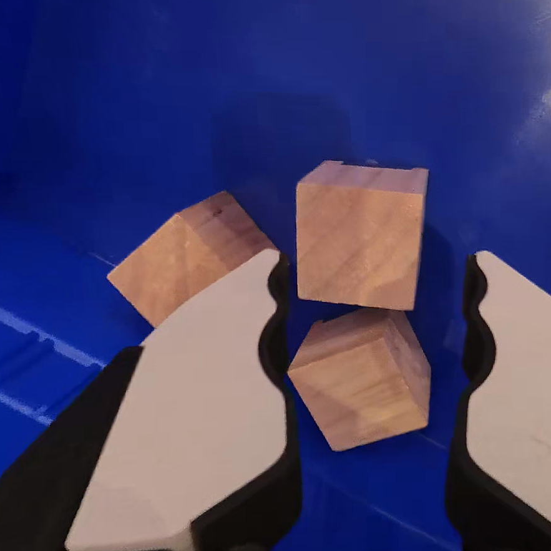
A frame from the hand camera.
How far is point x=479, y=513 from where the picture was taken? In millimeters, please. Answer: approximately 66 millimeters
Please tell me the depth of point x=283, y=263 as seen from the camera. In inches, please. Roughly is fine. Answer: approximately 5 inches
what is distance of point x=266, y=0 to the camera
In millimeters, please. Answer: approximately 177 millimeters
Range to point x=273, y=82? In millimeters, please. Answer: approximately 186 millimeters
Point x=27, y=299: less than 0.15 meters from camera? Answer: no
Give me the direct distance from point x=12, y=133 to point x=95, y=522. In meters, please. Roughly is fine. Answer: approximately 0.20 meters
